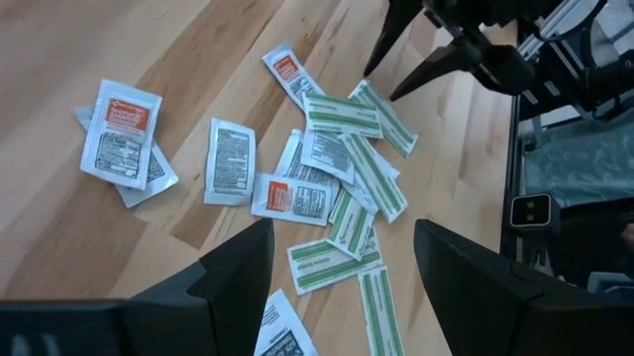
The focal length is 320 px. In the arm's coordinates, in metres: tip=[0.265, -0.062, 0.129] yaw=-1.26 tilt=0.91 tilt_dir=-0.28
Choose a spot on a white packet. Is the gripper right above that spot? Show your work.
White packet: pixel (117, 146)
Where the gripper would land: (222, 268)
Offset right in the picture ≈ -0.072 m
Offset up in the picture ≈ 0.064 m
Picture right, in the arm's axes = (cos(yaw), sin(yaw)) = (cos(-1.26), sin(-1.26)) = (0.306, -0.952)
Picture up, in the arm's axes = (-sin(yaw), cos(yaw)) = (0.952, 0.306)
Move = offset right * picture right + offset up * picture up = -0.072 * (0.306, -0.952) + 0.064 * (0.952, 0.306) = (0.039, 0.088) m
Target = tip + move = (0.265, -0.062) + (0.039, 0.088) = (0.304, 0.026) m
Distance to move = sqrt(0.039^2 + 0.088^2) = 0.096 m
Lined up (within 0.02 m)? 0.096 >= 0.02, so no
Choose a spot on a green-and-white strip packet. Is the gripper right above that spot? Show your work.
Green-and-white strip packet: pixel (381, 322)
Where the gripper would land: (222, 268)
Offset right in the picture ≈ 0.137 m
Offset up in the picture ≈ -0.036 m
Picture right, in the arm's axes = (cos(yaw), sin(yaw)) = (cos(-1.26), sin(-1.26)) = (0.306, -0.952)
Picture up, in the arm's axes = (-sin(yaw), cos(yaw)) = (0.952, 0.306)
Move = offset right * picture right + offset up * picture up = 0.137 * (0.306, -0.952) + (-0.036) * (0.952, 0.306) = (0.008, -0.141) m
Target = tip + move = (0.265, -0.062) + (0.008, -0.141) = (0.273, -0.203) m
Distance to move = sqrt(0.008^2 + (-0.141)^2) = 0.141 m
Lined up (within 0.02 m)? 0.141 >= 0.02, so no
